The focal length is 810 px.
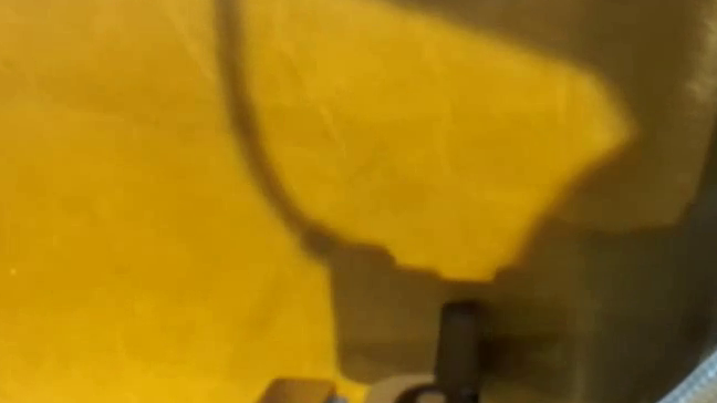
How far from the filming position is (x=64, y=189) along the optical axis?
17.7cm

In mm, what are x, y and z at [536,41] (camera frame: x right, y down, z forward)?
(32, -29, 145)

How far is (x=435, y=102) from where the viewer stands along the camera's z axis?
0.153 m

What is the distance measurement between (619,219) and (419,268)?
41mm

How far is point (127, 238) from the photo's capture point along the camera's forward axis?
177 millimetres

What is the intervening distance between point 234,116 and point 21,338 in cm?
7.3

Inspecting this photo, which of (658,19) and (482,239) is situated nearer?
(658,19)

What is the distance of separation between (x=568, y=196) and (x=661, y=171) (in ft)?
0.059

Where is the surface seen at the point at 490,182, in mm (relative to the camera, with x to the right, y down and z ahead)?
(25, -4, 155)

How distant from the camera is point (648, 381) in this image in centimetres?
15.9

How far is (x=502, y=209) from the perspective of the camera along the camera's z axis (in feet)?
0.512

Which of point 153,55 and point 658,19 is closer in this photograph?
point 658,19

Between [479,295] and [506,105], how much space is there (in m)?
0.039

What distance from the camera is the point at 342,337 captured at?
0.566 feet

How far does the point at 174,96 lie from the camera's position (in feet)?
0.543

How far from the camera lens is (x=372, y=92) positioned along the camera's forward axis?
15.6 cm

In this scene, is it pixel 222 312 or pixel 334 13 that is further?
pixel 222 312

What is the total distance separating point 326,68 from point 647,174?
6.3 cm

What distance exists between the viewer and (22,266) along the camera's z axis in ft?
0.605

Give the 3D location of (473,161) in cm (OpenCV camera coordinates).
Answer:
(2.2, -0.8, 15.5)
